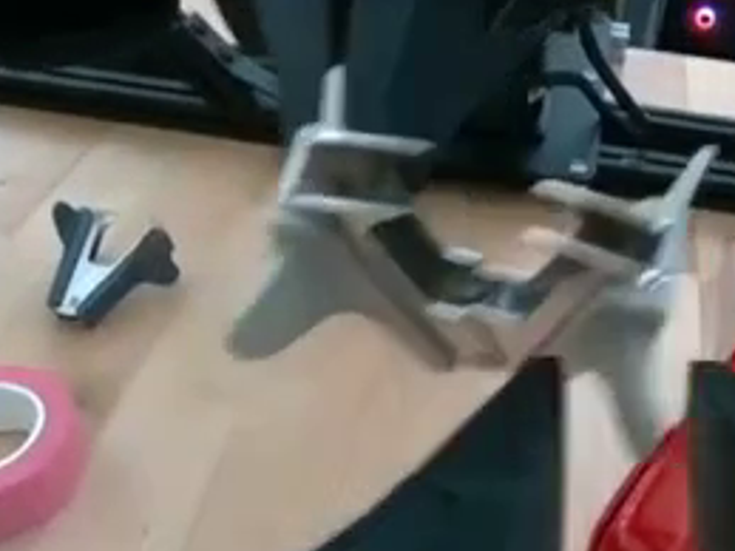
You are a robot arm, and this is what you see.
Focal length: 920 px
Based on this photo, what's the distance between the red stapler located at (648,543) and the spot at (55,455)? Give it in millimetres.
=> The direct distance between the red stapler located at (648,543) and the spot at (55,455) works out to 202 mm.
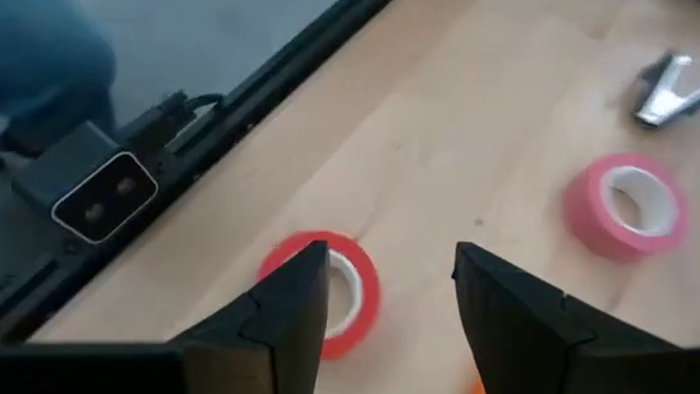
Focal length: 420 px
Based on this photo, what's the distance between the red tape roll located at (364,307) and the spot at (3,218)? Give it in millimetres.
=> The direct distance between the red tape roll located at (364,307) and the spot at (3,218) works out to 195 mm.
